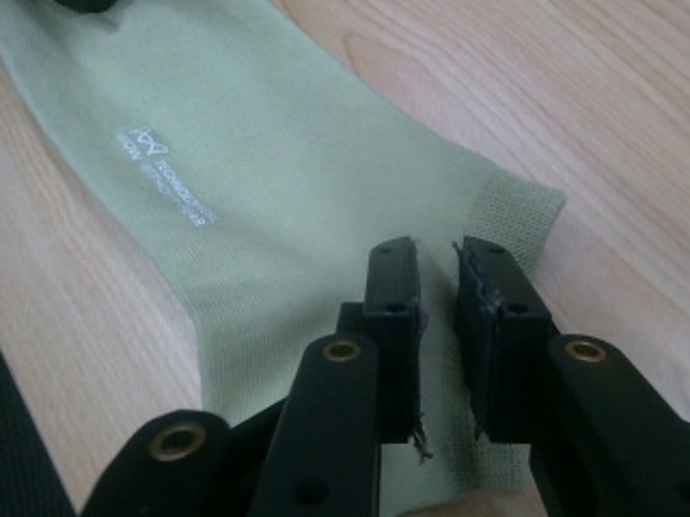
Seen from the camera, the sock seen at (257,182) lies at a depth of 11.0 cm.
Judging by eye, the ribbed cuff seen at (520,210) is 9.6 cm from the camera.
Comparing how far the spot at pixel (374,240) and the spot at pixel (583,138) are from the camera, the nearer is the spot at pixel (374,240).
The spot at pixel (320,268) is at a depth of 9.7 cm.
Judging by eye, the spot at pixel (440,138) is 11.7 cm from the camera.
